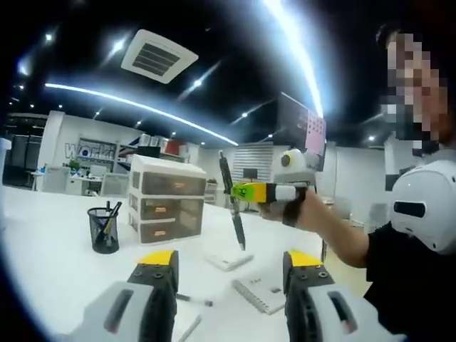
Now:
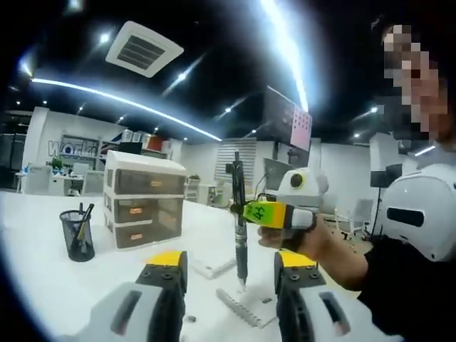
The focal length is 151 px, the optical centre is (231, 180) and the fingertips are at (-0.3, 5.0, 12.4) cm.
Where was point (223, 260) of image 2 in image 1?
[238, 255]
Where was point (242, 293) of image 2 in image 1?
[255, 283]
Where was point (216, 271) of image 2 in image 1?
[233, 264]
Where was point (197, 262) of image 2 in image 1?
[214, 257]
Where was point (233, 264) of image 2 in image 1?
[248, 259]
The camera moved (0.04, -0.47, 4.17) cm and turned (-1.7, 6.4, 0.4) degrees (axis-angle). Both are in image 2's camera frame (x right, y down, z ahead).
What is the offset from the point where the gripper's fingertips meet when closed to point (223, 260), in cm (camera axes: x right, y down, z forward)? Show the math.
In image 1: (238, 255)
Lens distortion: too large to triangulate
Estimated depth ≈ 33.6 cm
Right of the camera ≈ -2.0 cm
Down from the camera ≈ 19.7 cm
From the fingertips = (right, down, depth) - fingertips = (-2.0, 19.7, 33.6) - (-0.3, 5.0, 12.4) = (-1.7, 14.7, 21.2) cm
Would the fingertips close on that exact spot? no
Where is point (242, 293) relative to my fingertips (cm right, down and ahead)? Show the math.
In image 1: (255, 283)
Lens distortion: too large to triangulate
Estimated depth ≈ 21.1 cm
Right of the camera ≈ 2.0 cm
Down from the camera ≈ 19.8 cm
From the fingertips = (right, down, depth) - fingertips = (2.0, 19.8, 21.1) - (-0.3, 5.0, 12.4) = (2.3, 14.8, 8.7) cm
Would the fingertips close on that exact spot? no
